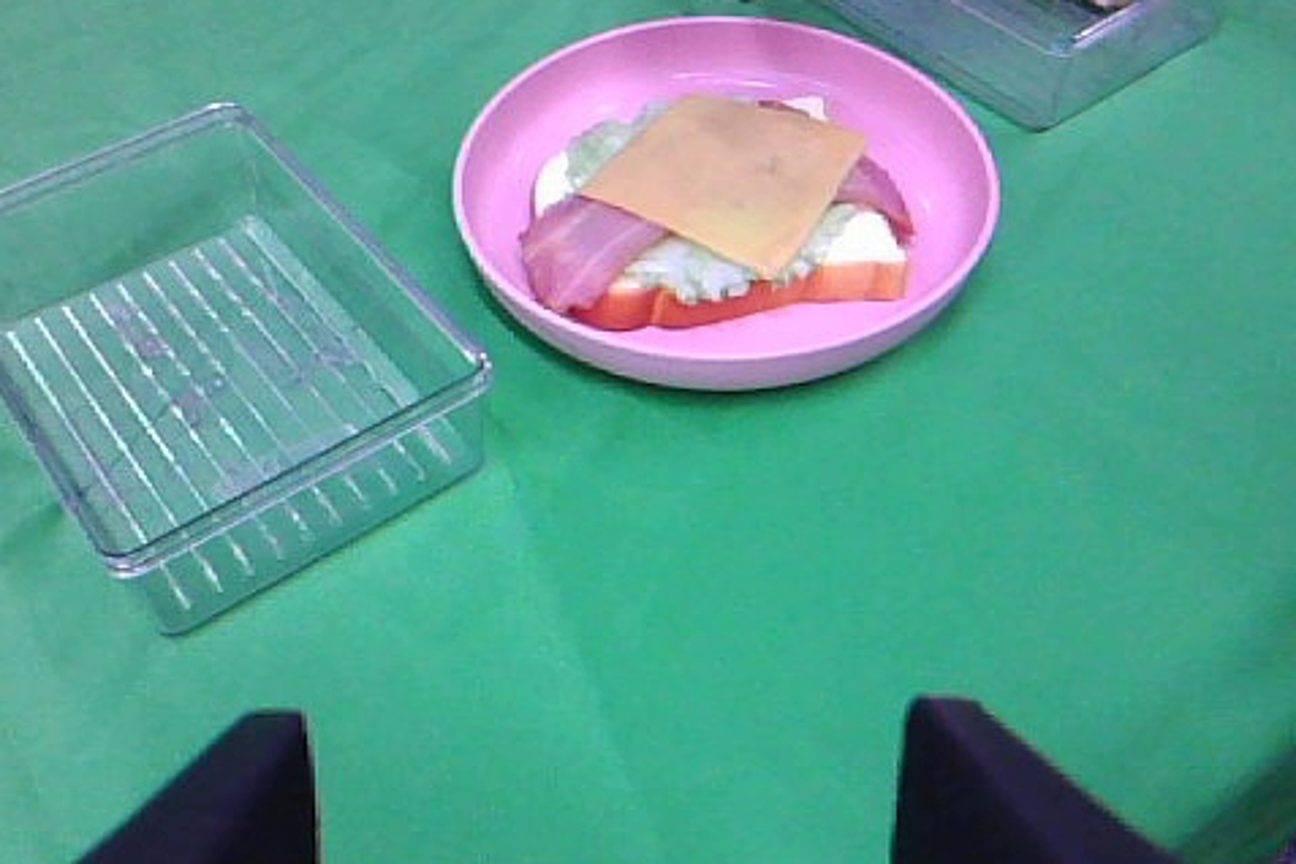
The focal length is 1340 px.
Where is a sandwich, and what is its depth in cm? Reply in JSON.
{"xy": [707, 207], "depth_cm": 50.6}
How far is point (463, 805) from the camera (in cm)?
38.8
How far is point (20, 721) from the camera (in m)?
0.411
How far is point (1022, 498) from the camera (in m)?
0.456
